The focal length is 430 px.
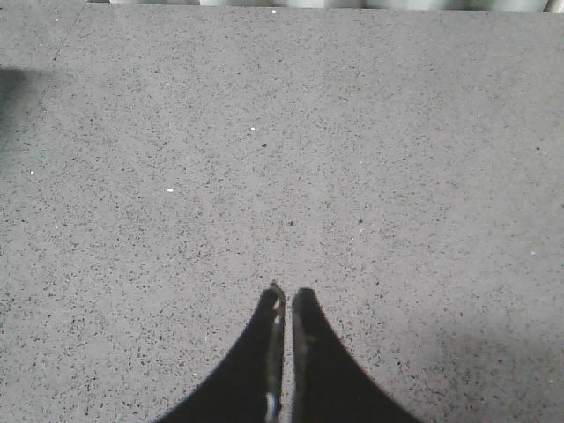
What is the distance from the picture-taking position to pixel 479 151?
410mm

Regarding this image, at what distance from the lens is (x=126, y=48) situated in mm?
523

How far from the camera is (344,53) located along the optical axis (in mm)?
494

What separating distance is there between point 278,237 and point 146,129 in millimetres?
191

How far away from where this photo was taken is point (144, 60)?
51.0 cm

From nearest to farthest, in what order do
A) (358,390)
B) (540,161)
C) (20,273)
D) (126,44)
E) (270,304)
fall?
(358,390), (270,304), (20,273), (540,161), (126,44)

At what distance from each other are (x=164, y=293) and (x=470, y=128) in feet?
1.064

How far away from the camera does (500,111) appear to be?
1.423 ft

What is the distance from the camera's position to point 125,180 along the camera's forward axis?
41.9cm

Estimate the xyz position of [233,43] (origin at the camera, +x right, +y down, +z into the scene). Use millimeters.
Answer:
(-62, -189, 516)

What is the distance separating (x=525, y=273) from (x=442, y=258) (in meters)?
0.063

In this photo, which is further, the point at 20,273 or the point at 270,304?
the point at 20,273

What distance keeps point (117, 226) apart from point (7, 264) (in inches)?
3.80

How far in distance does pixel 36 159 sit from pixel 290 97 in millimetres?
267

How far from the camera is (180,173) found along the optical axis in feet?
1.378

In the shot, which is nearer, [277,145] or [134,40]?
[277,145]

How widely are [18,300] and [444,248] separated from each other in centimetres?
35.5

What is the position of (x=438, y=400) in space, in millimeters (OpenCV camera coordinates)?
(106, 138, 302)

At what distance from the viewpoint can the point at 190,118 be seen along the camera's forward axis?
45.7 centimetres

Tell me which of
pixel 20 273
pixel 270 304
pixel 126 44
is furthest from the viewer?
pixel 126 44

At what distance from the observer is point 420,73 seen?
46.9 centimetres

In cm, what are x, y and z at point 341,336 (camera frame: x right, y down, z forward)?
(4.3, 10.2, 32.9)

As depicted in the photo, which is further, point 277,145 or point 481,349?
point 277,145
